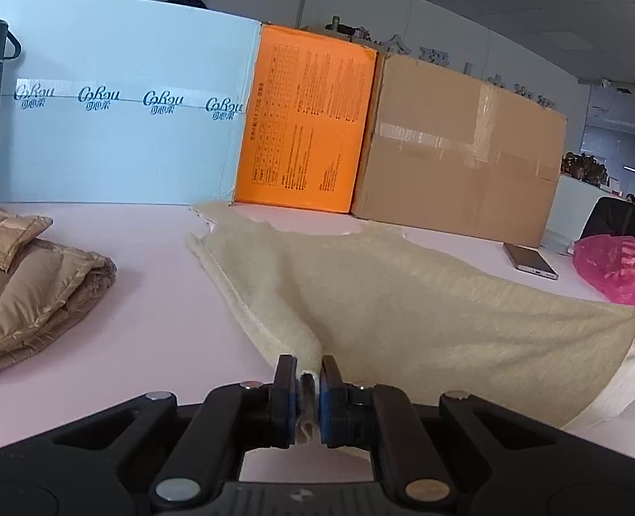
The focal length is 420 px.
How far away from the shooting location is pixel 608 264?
64.1cm

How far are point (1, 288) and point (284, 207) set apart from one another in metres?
0.513

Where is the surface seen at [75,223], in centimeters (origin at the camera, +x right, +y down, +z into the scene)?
(-26.6, -3.9, 41.5)

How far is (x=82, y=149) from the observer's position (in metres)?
0.477

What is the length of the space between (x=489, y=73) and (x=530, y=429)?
5345 millimetres

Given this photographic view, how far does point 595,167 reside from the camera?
3.800 metres

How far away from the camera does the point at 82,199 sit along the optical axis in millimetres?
501

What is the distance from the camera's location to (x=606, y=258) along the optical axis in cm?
65.4

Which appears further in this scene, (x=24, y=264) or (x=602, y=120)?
(x=602, y=120)

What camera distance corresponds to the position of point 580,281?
1.979ft

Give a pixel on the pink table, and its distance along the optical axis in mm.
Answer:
(165, 292), 299 mm

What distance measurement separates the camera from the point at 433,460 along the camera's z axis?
0.222ft

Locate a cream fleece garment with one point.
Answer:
[415,309]

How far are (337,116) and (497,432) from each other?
0.639 meters

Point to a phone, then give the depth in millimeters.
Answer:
[532, 262], 619 millimeters

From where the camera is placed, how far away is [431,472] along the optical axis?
6.4cm

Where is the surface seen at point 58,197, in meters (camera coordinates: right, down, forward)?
(-0.338, -0.081, 0.481)

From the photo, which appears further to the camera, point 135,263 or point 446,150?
point 446,150

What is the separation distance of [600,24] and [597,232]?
8.702 feet

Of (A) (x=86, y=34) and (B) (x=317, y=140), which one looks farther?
(B) (x=317, y=140)
